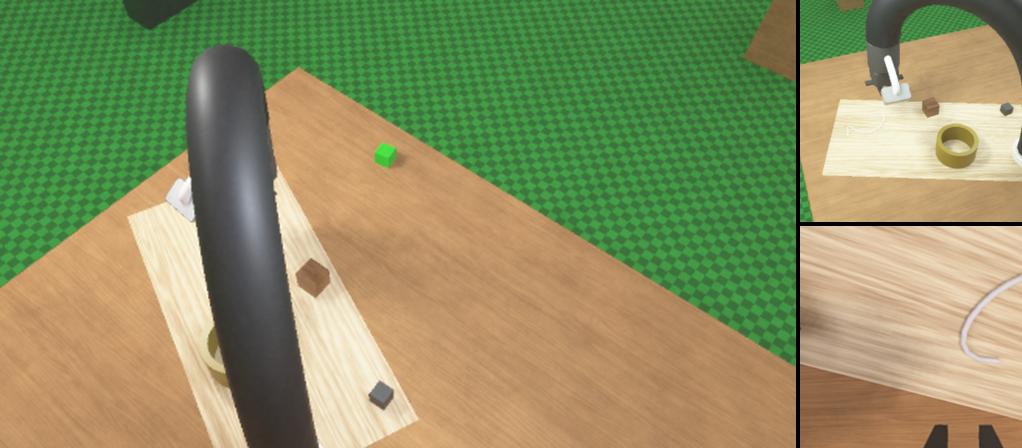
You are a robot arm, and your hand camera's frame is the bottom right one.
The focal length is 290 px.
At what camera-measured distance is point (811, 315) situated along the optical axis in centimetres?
18.9

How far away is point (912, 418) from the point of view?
0.227 m

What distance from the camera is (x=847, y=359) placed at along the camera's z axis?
0.203m

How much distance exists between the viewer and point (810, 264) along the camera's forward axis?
171mm
